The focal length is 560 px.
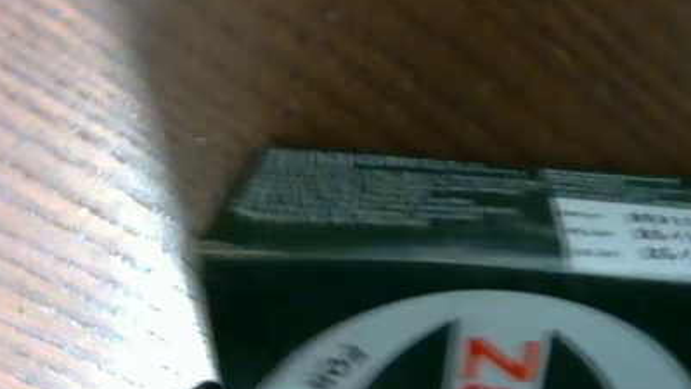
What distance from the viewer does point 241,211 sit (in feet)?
0.204

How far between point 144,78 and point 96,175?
18mm

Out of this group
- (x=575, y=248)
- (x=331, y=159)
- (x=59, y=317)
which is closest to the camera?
(x=575, y=248)

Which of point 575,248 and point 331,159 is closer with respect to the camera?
point 575,248

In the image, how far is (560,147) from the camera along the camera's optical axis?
7.3cm

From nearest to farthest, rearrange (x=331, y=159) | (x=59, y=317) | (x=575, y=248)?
(x=575, y=248), (x=331, y=159), (x=59, y=317)

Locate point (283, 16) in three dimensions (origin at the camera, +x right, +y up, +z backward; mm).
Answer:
(-7, 22, -71)

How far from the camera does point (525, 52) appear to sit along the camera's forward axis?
0.068m

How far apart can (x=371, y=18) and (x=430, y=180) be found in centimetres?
2.1

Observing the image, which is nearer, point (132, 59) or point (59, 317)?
point (132, 59)

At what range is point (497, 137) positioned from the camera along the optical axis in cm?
7.4

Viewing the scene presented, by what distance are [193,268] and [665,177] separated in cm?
7.2

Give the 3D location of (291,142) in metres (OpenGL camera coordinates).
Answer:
(-0.007, 0.007, -0.079)

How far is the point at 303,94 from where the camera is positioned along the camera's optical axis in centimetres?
7.5

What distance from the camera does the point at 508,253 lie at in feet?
0.179

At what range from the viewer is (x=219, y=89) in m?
0.077

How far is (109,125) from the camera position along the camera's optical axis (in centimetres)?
8.2

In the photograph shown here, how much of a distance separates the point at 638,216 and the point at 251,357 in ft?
0.152

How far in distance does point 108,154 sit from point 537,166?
0.060 meters

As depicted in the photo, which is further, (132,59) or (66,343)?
(66,343)

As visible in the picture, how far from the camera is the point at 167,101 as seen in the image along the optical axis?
0.079 m

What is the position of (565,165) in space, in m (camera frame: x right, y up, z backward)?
(0.030, 0.004, -0.075)

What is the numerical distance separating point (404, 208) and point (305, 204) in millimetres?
11
